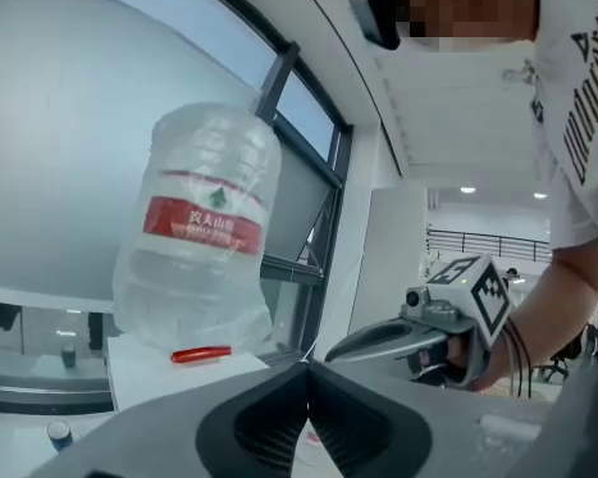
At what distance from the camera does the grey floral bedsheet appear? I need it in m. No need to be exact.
no grey floral bedsheet in view
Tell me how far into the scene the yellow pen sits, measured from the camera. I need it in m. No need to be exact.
not in the image
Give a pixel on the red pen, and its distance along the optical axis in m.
<201, 356>, 0.3 m
